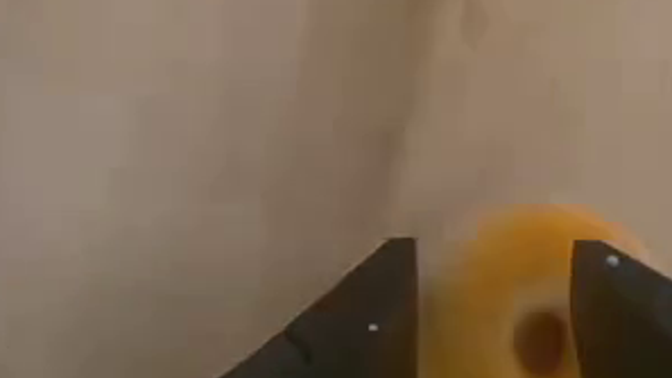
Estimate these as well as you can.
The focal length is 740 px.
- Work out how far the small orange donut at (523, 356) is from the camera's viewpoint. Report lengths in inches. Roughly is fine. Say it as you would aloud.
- four inches
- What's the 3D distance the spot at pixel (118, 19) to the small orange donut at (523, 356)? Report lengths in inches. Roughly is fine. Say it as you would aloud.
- three inches
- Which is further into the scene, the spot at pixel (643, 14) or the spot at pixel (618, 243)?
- the spot at pixel (643, 14)
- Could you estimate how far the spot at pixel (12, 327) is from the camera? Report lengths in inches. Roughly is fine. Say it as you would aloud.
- five inches
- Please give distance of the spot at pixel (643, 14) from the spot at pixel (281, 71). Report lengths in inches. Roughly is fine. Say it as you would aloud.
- three inches
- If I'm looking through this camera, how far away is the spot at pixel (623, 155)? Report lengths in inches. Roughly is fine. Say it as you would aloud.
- six inches
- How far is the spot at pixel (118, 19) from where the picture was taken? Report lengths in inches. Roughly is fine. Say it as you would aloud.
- five inches
